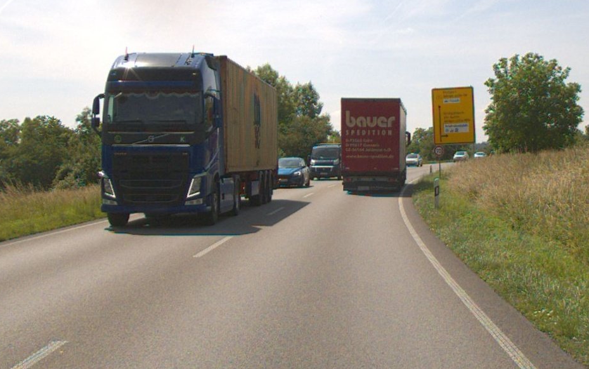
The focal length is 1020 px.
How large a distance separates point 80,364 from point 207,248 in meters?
10.1

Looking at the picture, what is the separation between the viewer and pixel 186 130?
23898 millimetres

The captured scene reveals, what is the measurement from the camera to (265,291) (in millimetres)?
11964

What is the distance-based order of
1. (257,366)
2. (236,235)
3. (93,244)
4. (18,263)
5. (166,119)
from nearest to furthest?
(257,366) < (18,263) < (93,244) < (236,235) < (166,119)

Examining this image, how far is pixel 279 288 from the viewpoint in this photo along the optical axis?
1241 centimetres

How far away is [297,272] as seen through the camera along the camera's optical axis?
45.9ft

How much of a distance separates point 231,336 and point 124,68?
54.0 ft

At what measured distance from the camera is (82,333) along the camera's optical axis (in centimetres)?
912

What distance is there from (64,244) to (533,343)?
39.7 ft

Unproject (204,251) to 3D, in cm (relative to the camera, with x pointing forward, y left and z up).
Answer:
(1715, 149, -106)

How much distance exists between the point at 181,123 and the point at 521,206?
830cm

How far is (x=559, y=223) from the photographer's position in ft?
61.0

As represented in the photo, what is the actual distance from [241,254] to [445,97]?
4618cm

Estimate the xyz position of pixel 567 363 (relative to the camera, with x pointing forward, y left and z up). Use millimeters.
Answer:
(7725, -2078, -1298)

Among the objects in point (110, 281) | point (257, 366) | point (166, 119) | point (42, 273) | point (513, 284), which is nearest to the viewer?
point (257, 366)

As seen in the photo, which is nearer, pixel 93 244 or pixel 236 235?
pixel 93 244

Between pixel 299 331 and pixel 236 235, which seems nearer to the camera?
pixel 299 331

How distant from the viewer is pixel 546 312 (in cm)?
1017

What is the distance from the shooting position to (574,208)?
18035 millimetres

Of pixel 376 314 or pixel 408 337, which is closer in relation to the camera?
pixel 408 337

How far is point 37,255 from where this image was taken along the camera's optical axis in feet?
55.2

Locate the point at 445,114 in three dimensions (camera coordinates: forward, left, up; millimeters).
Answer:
(61265, -9092, 4007)

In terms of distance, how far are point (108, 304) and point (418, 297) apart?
3.38m
